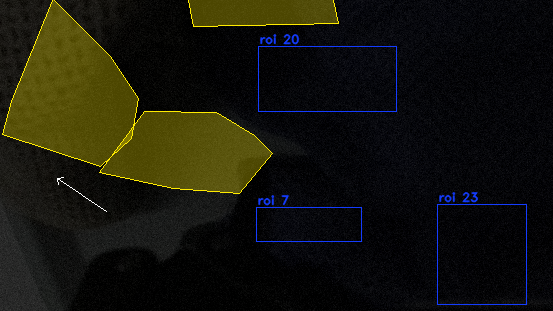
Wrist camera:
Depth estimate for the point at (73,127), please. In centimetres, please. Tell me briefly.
The point at (73,127) has a depth from the camera of 18.2cm.
